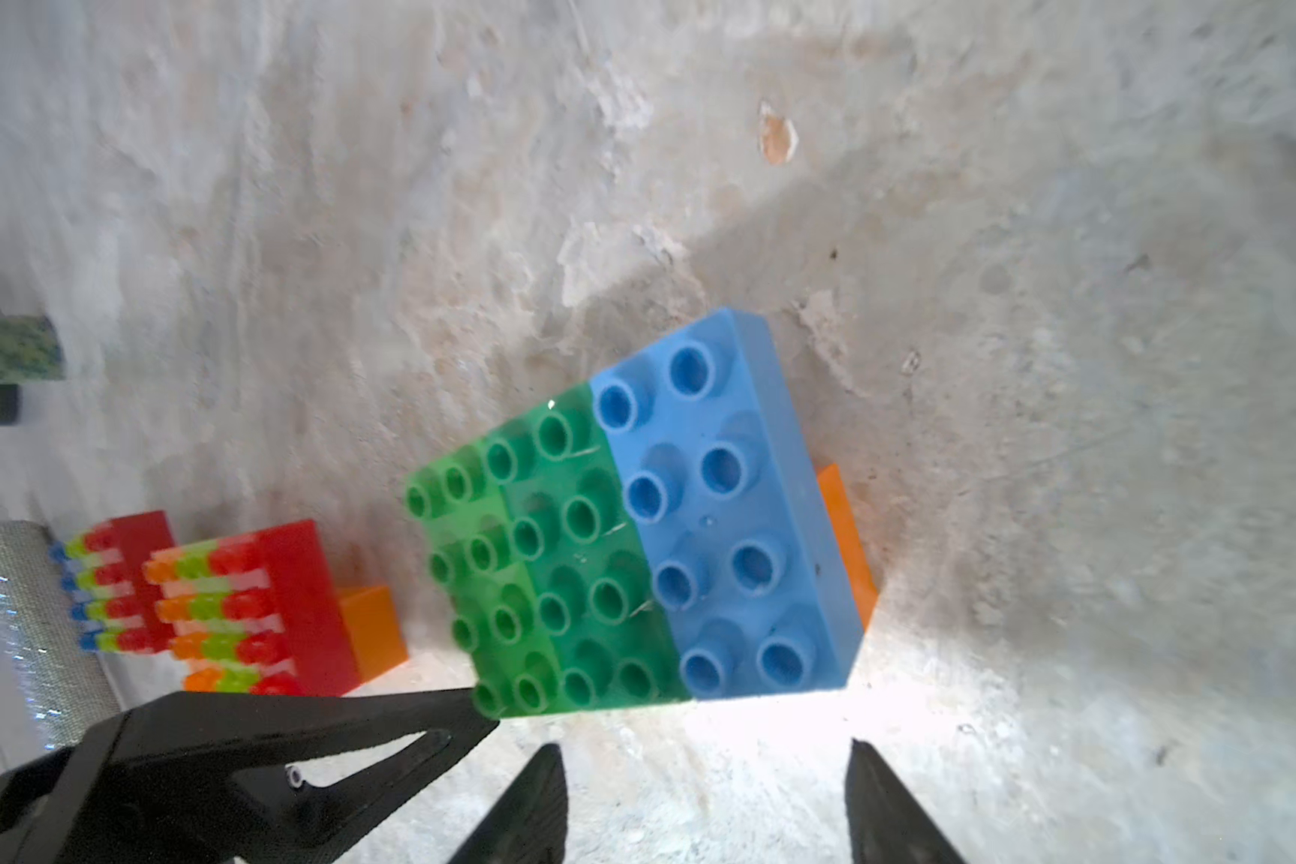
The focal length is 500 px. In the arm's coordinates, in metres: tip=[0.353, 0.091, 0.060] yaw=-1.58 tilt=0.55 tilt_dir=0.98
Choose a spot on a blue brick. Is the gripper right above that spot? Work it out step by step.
Blue brick: at (726, 531)
Spot straight below the gripper: (782, 648)
Offset right in the picture ≈ 0.003 m
Offset up in the picture ≈ 0.041 m
Picture right, in the arm's axes = (cos(yaw), sin(yaw)) = (cos(-1.58), sin(-1.58)) = (-0.009, -1.000)
Picture up, in the arm's axes = (-sin(yaw), cos(yaw)) = (1.000, -0.009)
Move = offset right × picture right + offset up × picture up = 0.003 × (-0.009, -1.000) + 0.041 × (1.000, -0.009) = (0.041, -0.003) m
New position = tip + move = (0.353, 0.091) + (0.041, -0.003) = (0.394, 0.088) m
Distance to move = √(0.041² + (-0.003)²) = 0.041 m
Lined up (within 0.02 m)? 0.041 ≥ 0.02, so no
